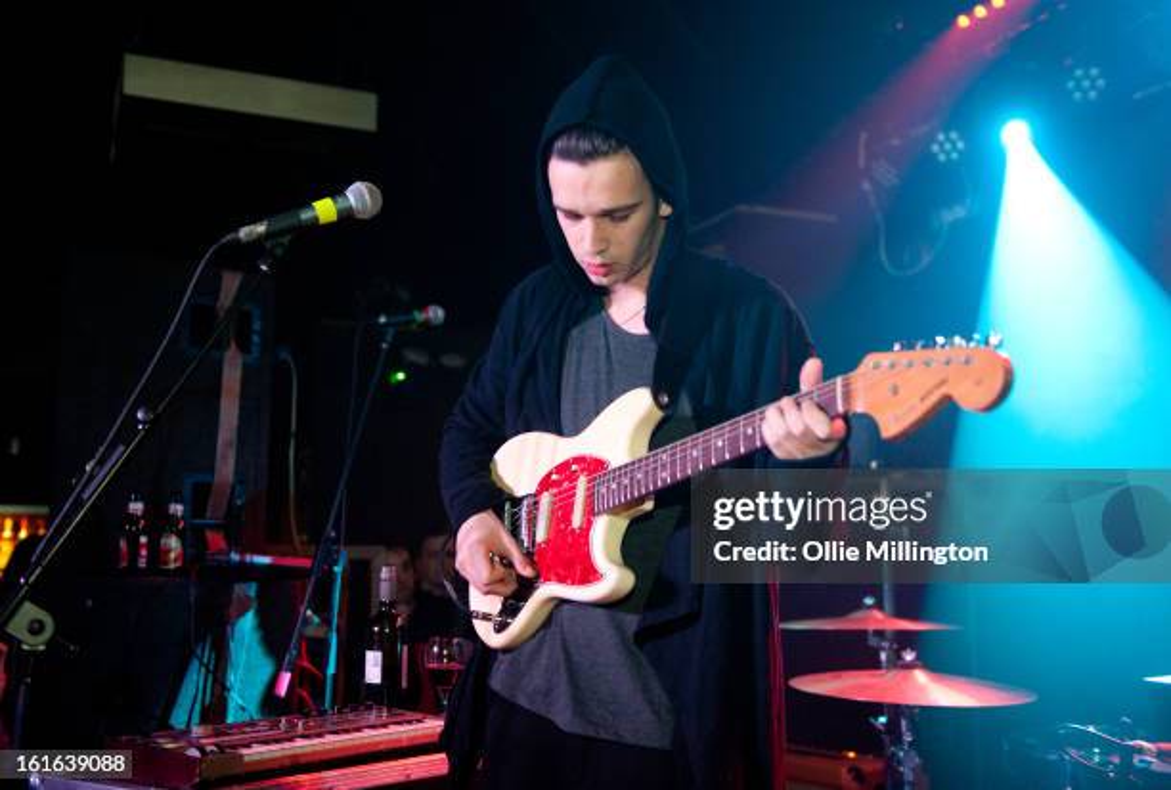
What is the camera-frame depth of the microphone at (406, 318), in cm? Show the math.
Opposite edges: (377, 317), (446, 315)
Real size across the view ≈ 24.3 cm
Size in pixels = √((446 - 377)² + (317 - 315)²) = 69 px
Focal length ≈ 970 px
Distance = focal length · real size / size in pixels = 970 · 24.3 / 69 = 341.6 cm
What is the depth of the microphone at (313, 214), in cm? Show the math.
Opposite edges: (226, 235), (382, 205)
Real size across the view ≈ 34.7 cm
Size in pixels = √((382 - 226)² + (235 - 205)²) = 159 px
Distance = focal length · real size / size in pixels = 970 · 34.7 / 159 = 211.7 cm
